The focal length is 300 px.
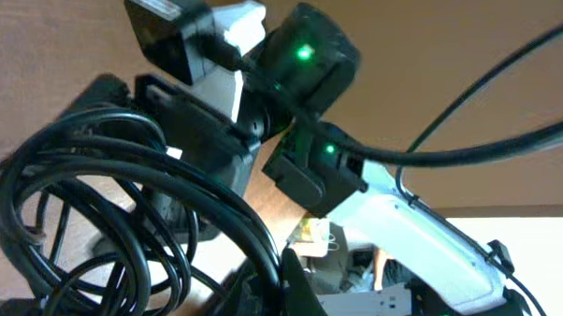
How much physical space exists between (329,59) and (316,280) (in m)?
2.505

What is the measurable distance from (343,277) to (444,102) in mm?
2026

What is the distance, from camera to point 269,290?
6.8cm

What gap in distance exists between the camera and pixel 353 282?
2.377 metres

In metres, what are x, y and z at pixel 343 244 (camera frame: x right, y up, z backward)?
(0.552, -0.769, -2.701)

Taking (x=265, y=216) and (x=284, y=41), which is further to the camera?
(x=265, y=216)

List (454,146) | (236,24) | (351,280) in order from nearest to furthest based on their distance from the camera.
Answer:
(236,24) → (454,146) → (351,280)

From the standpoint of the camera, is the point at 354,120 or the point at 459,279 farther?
the point at 354,120

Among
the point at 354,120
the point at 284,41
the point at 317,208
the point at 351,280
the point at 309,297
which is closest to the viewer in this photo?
the point at 309,297

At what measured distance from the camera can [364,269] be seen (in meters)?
2.446

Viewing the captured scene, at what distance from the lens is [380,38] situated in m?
0.753

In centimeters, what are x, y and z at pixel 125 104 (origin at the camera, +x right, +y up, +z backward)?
(-10.2, 3.5, -19.7)

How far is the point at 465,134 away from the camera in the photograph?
2.408 feet

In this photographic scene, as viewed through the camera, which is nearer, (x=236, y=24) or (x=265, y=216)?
(x=236, y=24)

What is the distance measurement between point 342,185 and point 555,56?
65.2 cm

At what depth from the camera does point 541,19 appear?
60.6cm

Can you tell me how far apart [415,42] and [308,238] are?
77.36 inches

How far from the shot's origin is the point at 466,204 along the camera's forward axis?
0.794m

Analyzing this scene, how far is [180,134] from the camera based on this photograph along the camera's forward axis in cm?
20.1

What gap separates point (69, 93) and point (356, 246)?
8.552 feet

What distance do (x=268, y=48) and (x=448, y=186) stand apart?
742mm

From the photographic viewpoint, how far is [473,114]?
711mm

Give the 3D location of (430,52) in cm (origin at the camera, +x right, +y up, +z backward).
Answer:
(35.4, 25.0, -71.5)
